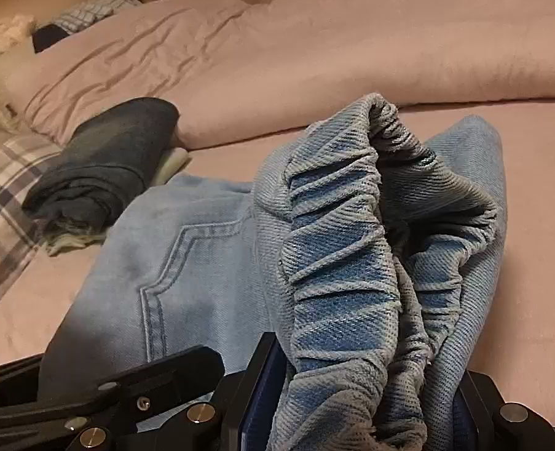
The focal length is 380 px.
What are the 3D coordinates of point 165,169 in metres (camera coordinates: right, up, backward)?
(-0.167, 0.081, -0.552)

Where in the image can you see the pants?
(184, 265)

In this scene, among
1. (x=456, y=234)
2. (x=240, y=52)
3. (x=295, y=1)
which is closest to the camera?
(x=456, y=234)

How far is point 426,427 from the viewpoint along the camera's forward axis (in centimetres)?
8.1

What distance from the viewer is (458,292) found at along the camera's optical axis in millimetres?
97

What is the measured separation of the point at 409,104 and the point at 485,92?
0.298 feet

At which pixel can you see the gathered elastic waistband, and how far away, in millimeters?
(350, 290), 85 millimeters

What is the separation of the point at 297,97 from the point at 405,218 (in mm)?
391

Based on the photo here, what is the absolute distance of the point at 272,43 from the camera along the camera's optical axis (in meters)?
0.684

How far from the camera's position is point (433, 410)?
0.082 m

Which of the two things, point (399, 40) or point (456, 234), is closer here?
point (456, 234)

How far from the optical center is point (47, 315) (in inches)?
15.25

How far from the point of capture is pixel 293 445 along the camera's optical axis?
0.246 ft

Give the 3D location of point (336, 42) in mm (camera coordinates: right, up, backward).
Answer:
(70, 248, -483)

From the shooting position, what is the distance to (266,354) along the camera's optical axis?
98mm

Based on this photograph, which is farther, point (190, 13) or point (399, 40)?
point (190, 13)

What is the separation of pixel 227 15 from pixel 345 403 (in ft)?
3.898

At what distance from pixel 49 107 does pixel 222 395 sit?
3.023 feet

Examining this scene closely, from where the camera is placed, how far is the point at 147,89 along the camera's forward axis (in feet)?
2.594
